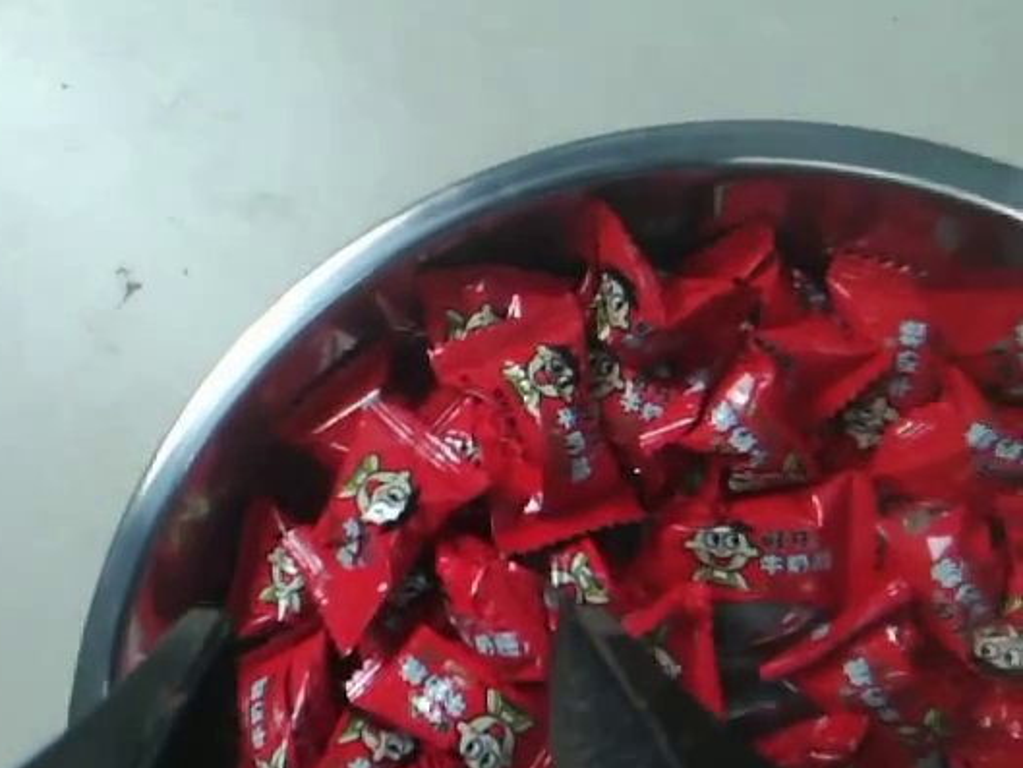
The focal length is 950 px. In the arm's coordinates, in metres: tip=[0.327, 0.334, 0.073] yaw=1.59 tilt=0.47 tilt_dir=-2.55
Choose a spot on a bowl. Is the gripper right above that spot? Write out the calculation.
Bowl: at (931, 207)
Going straight down, the gripper lands at: (468, 615)
Offset right in the picture ≈ 0.076 m
Offset up in the picture ≈ 0.072 m
Picture right, in the arm's axes = (cos(yaw), sin(yaw)) = (cos(1.59), sin(1.59)) = (-0.019, 1.000)
Picture up, in the arm's axes = (-sin(yaw), cos(yaw)) = (-1.000, -0.019)
Move = offset right × picture right + offset up × picture up = 0.076 × (-0.019, 1.000) + 0.072 × (-1.000, -0.019) = (-0.073, 0.075) m
Goal = tip + move = (0.327, 0.334) + (-0.073, 0.075) = (0.254, 0.409) m
Distance to move = √((-0.073)² + 0.075²) = 0.105 m
Lined up (within 0.02 m)? 0.105 ≥ 0.02, so no
